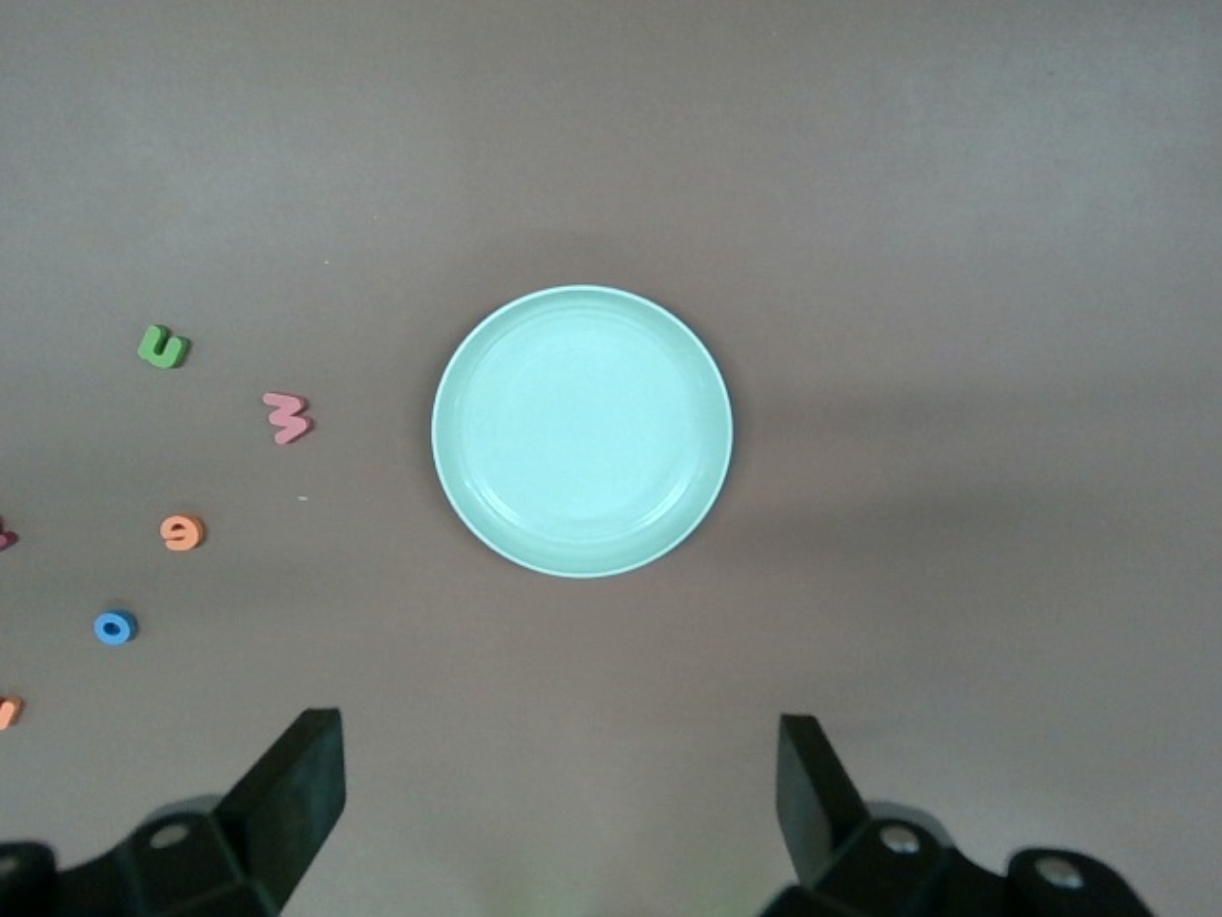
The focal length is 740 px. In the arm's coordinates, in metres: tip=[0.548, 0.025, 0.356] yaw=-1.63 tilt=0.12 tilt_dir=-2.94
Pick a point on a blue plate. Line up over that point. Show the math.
Blue plate: pixel (583, 428)
Spot straight below the gripper: (577, 428)
Gap right in the image ≈ 0.004 m
Gap up in the image ≈ -0.001 m
Image right, in the arm's axes = (cos(yaw), sin(yaw)) = (cos(-1.63), sin(-1.63)) = (-0.059, -0.998)
Image up, in the arm's axes = (-sin(yaw), cos(yaw)) = (0.998, -0.059)
Move = gap right · image right + gap up · image up = 0.004 · (-0.059, -0.998) + (-0.001) · (0.998, -0.059) = (-0.001, -0.004) m
New position = tip + move = (0.548, 0.025) + (-0.001, -0.004) = (0.547, 0.021) m
Length of the move = √((-0.001)² + (-0.004)²) = 0.004 m
Lined up already (within 0.02 m)? 0.004 < 0.02, so yes
